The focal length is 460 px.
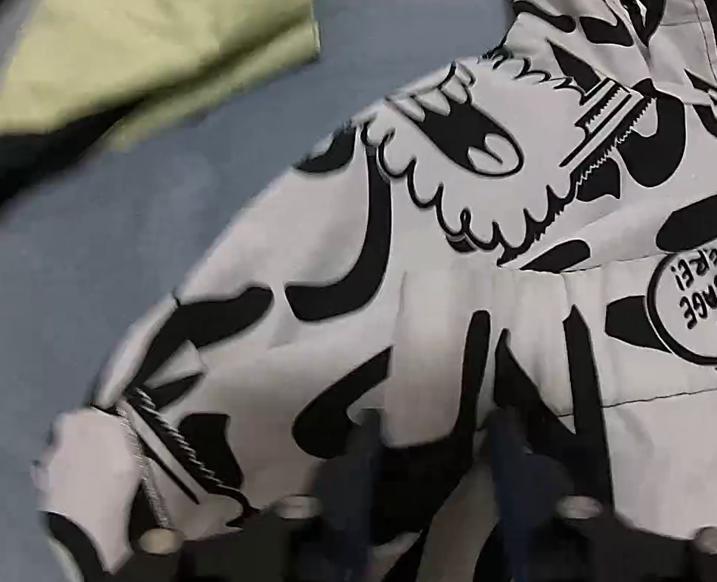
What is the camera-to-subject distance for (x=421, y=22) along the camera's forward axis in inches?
8.69

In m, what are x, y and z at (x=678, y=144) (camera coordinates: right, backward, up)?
(0.132, -0.150, 0.065)

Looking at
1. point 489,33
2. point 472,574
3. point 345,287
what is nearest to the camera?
point 472,574

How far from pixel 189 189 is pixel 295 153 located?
5.3 cm

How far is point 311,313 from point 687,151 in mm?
166

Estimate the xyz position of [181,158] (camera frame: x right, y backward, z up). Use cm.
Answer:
(-9.0, -20.9, 6.5)

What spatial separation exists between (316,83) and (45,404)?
7.80 inches

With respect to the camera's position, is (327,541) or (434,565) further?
(434,565)

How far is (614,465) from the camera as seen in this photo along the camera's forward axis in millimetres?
102

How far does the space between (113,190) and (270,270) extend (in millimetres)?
122

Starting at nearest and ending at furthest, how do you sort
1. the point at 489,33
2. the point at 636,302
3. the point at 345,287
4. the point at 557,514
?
1. the point at 557,514
2. the point at 636,302
3. the point at 345,287
4. the point at 489,33

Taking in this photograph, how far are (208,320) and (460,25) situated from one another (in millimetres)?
198

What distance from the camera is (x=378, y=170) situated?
17.1 cm

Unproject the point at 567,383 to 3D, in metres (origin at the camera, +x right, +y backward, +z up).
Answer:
(0.058, -0.115, -0.026)

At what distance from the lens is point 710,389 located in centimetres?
10.4

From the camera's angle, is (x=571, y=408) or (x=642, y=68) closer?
(x=571, y=408)

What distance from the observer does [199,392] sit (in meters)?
0.130

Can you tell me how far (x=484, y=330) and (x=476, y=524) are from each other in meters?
0.054

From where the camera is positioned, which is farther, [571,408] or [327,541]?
[571,408]

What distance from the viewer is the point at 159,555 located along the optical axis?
66mm

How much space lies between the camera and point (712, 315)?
0.111 metres

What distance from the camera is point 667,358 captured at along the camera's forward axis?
0.111 metres

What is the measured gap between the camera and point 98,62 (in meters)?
0.223
